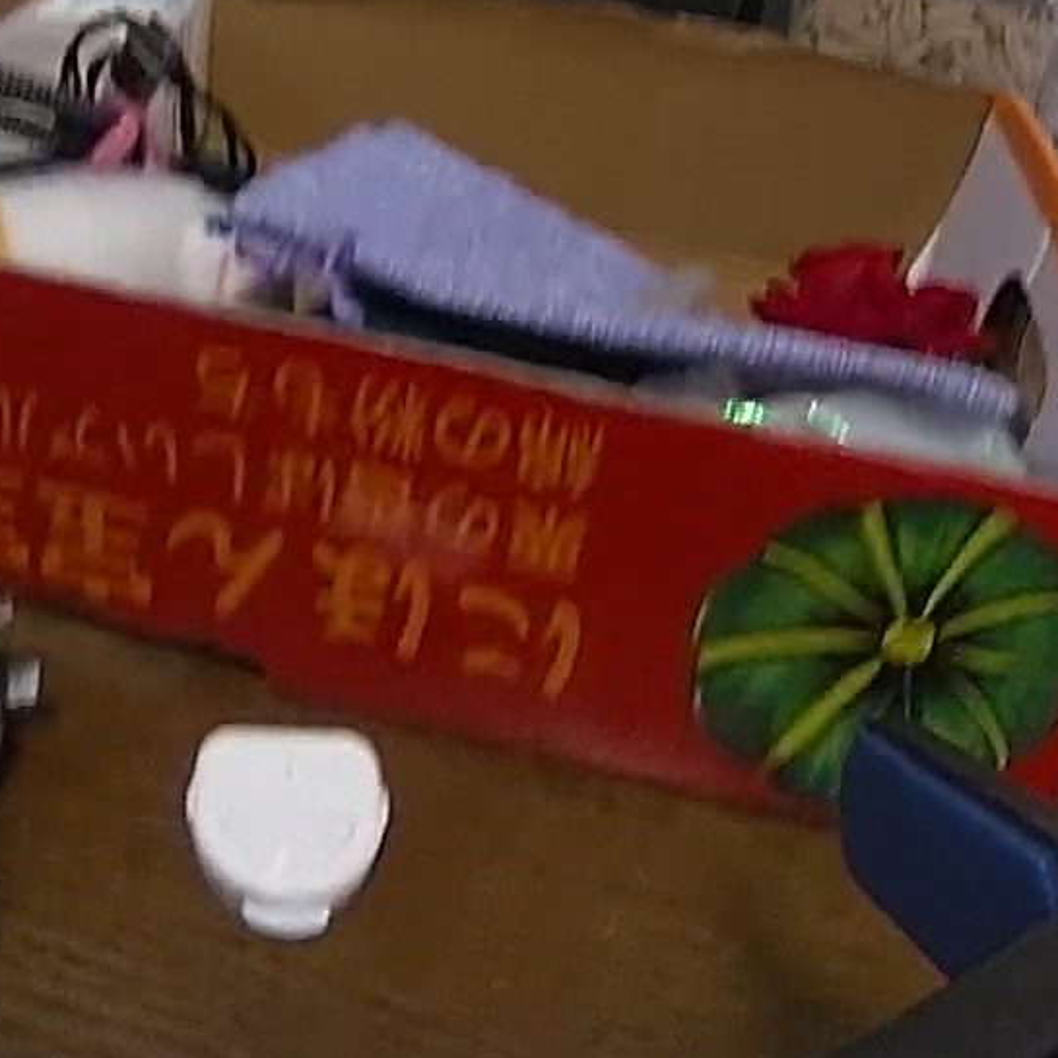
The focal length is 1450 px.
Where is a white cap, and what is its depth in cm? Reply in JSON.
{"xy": [282, 812], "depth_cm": 19.7}
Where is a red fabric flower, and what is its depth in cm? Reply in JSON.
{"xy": [855, 294], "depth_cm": 30.9}
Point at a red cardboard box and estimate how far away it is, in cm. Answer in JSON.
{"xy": [455, 540], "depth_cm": 20.9}
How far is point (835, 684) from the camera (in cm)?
20.3
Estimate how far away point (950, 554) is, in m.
0.188
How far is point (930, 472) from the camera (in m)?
0.183
